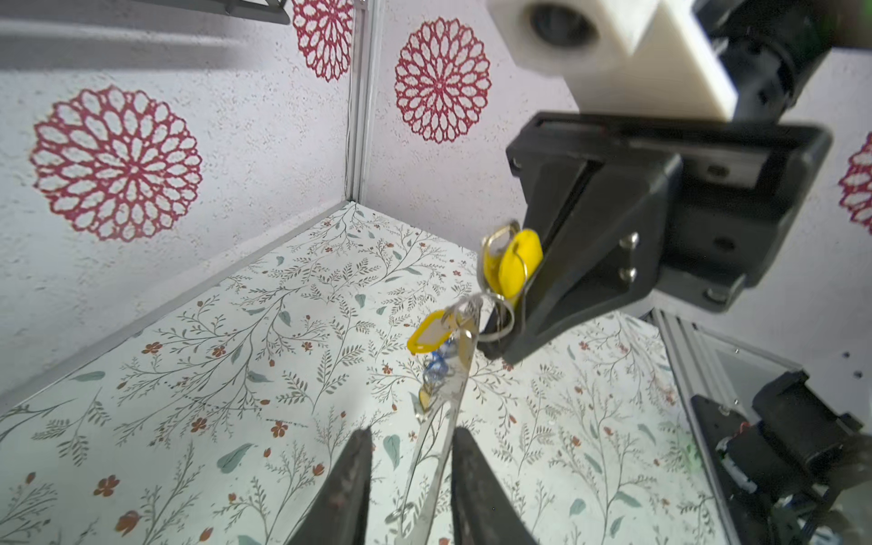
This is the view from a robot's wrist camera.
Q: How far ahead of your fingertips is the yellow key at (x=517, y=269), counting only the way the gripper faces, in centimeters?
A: 3.6
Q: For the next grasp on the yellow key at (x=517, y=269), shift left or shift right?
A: right
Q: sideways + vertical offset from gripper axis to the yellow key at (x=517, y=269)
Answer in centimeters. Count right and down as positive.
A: [4.0, -3.8]
